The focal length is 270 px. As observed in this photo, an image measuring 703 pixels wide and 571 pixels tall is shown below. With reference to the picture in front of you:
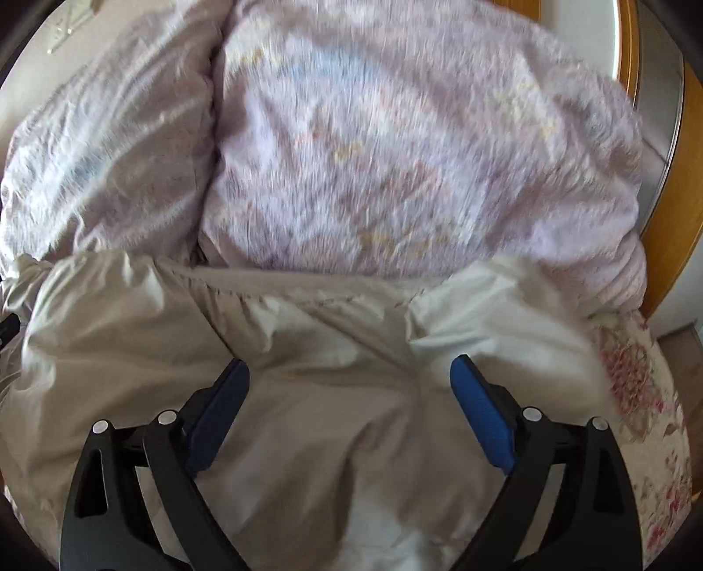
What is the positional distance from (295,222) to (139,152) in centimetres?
15.4

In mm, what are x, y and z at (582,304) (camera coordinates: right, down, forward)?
(224, 19, 190)

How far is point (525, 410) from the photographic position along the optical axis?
0.067m

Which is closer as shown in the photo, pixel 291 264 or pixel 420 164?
pixel 420 164

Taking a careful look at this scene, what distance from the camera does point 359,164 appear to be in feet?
0.553

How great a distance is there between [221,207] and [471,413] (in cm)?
22.0

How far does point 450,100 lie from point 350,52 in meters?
0.075

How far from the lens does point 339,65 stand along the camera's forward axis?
0.140 meters

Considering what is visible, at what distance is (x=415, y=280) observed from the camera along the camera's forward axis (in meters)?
0.195

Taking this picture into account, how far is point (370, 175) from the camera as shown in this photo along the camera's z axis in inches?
6.72

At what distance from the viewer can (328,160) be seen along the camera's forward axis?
17.0 cm

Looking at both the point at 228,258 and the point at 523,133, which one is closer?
the point at 523,133

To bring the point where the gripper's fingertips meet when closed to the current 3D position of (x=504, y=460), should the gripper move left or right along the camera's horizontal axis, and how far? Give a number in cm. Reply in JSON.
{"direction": "right", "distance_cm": 4.4}

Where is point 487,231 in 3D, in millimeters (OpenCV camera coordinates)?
(100, -40, 179)

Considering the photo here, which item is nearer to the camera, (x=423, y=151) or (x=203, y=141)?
(x=423, y=151)

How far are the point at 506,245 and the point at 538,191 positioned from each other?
0.051 meters

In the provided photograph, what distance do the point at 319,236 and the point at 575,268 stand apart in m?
0.225

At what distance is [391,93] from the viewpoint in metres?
0.143

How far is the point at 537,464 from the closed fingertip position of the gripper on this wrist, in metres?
0.097

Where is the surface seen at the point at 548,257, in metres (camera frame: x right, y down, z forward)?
(0.163, -0.023, 0.179)

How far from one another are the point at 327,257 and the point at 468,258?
0.347 feet

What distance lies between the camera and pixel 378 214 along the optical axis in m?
0.182

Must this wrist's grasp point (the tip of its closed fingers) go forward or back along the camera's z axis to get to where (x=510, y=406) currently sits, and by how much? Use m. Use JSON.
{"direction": "back", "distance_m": 0.058}

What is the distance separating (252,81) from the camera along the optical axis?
0.530 feet

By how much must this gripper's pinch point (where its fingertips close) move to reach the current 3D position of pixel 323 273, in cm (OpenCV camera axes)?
(-2.2, -4.5, 7.5)
